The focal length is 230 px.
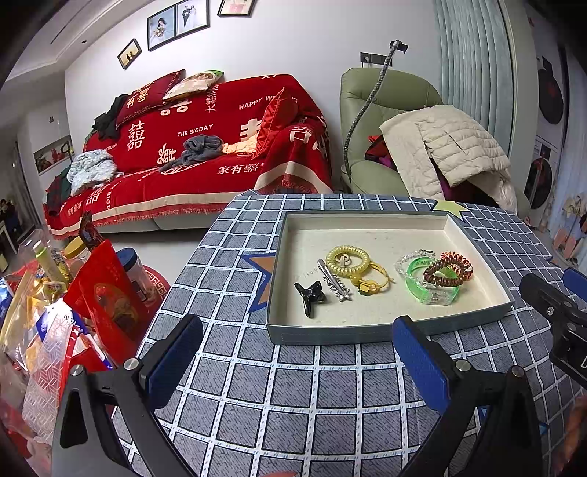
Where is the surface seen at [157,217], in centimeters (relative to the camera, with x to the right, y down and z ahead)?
(-80.0, -19.8, 112.7)

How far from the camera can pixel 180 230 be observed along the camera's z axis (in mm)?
1419

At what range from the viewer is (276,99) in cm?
91.8

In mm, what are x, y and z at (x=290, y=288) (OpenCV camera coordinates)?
(-7, 45, 266)

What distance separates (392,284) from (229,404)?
8.81 inches

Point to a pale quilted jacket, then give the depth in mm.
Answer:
[451,143], 544 mm

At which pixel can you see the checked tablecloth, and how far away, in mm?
(330,396), 164 mm

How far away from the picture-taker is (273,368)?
0.618 ft

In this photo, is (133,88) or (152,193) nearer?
(152,193)

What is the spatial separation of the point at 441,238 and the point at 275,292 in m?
0.296

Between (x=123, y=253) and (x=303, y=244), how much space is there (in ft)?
1.447

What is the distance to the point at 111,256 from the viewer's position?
14.10 inches

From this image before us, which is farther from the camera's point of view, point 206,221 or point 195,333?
point 206,221

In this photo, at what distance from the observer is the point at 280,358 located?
19.8cm

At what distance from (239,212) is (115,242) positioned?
5.295ft

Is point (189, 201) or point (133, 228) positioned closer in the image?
point (189, 201)

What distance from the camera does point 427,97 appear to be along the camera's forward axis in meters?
0.990

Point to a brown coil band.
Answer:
(446,273)

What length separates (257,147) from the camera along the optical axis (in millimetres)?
1071

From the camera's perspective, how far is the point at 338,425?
14.2 cm
